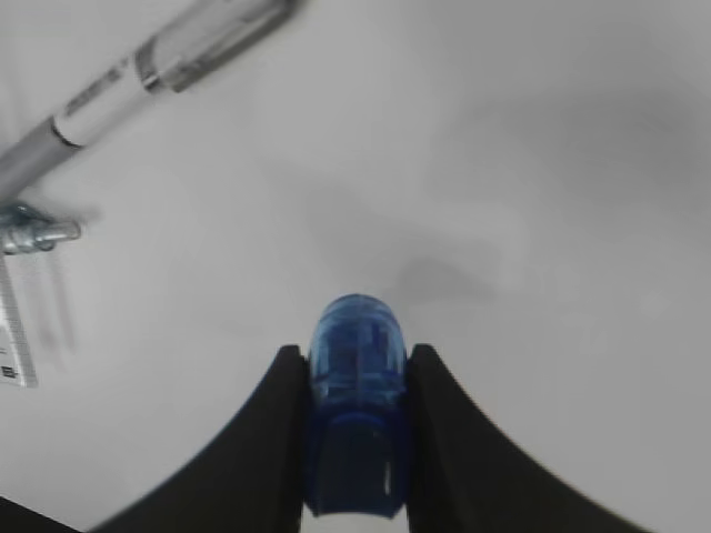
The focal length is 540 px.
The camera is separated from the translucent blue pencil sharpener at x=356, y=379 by 94 mm.
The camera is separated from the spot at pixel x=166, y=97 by 157 mm.
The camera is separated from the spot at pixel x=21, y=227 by 178 mm.
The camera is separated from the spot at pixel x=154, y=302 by 192 mm.
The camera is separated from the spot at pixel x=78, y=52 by 155 mm.
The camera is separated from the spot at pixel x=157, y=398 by 212 mm.
